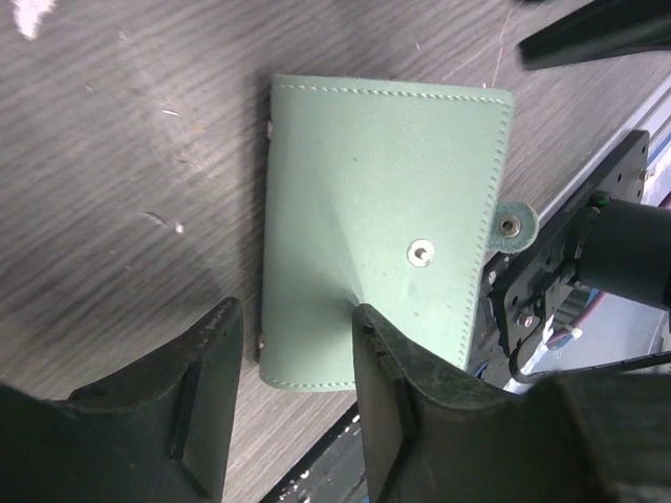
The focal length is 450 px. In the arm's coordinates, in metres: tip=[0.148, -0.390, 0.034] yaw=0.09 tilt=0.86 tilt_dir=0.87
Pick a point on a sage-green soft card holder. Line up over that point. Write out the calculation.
Sage-green soft card holder: at (387, 149)
Going straight down, the gripper lands at: (292, 306)
Error right in the image ≈ 0.023 m
Error up in the image ≈ 0.051 m
Image right, in the arm's axes = (cos(yaw), sin(yaw)) = (cos(0.09), sin(0.09)) = (0.996, 0.090)
Image up, in the arm's axes = (-sin(yaw), cos(yaw)) = (-0.090, 0.996)
Move = error right * image right + error up * image up = 0.023 * (0.996, 0.090) + 0.051 * (-0.090, 0.996) = (0.018, 0.053) m
Target = tip + move = (0.148, -0.390) + (0.018, 0.053) = (0.166, -0.337) m
Distance to move = sqrt(0.018^2 + 0.053^2) = 0.056 m
Lined up before the move (within 0.02 m)? 0.056 >= 0.02, so no
